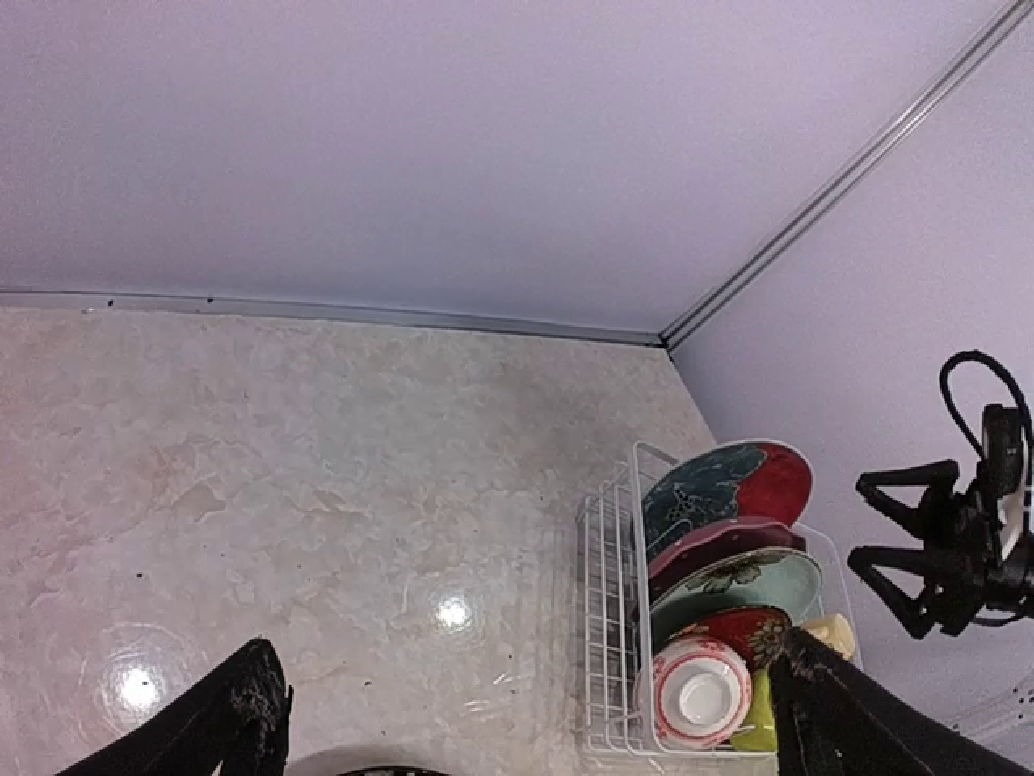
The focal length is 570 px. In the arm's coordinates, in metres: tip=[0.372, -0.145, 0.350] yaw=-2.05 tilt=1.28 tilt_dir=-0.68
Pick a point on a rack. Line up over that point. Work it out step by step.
Rack: at (626, 720)
Where the gripper would land: (246, 760)
Gap right in the image ≈ 0.270 m
Gap up in the image ≈ 0.056 m
Image right, in the arm's axes = (cos(yaw), sin(yaw)) = (cos(-2.05), sin(-2.05)) = (-0.461, -0.887)
Image up, in the arm's axes = (-sin(yaw), cos(yaw)) = (0.887, -0.461)
Move = gap right * image right + gap up * image up = 0.270 * (-0.461, -0.887) + 0.056 * (0.887, -0.461) = (-0.075, -0.265) m
Target = tip + move = (0.372, -0.145) + (-0.075, -0.265) = (0.297, -0.410) m
Length of the move = sqrt((-0.075)^2 + (-0.265)^2) = 0.275 m
Lined up before the move (within 0.02 m)? 0.275 >= 0.02, so no
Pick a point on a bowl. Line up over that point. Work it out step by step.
Bowl: at (701, 679)
Where the gripper would land: (246, 760)
Gap right in the image ≈ 0.331 m
Gap up in the image ≈ 0.087 m
Image right, in the arm's axes = (cos(yaw), sin(yaw)) = (cos(-2.05), sin(-2.05)) = (-0.461, -0.887)
Image up, in the arm's axes = (-sin(yaw), cos(yaw)) = (0.887, -0.461)
Move = gap right * image right + gap up * image up = 0.331 * (-0.461, -0.887) + 0.087 * (0.887, -0.461) = (-0.075, -0.334) m
Target = tip + move = (0.372, -0.145) + (-0.075, -0.334) = (0.297, -0.479) m
Length of the move = sqrt((-0.075)^2 + (-0.334)^2) = 0.342 m
Lined up before the move (within 0.02 m)? 0.342 >= 0.02, so no
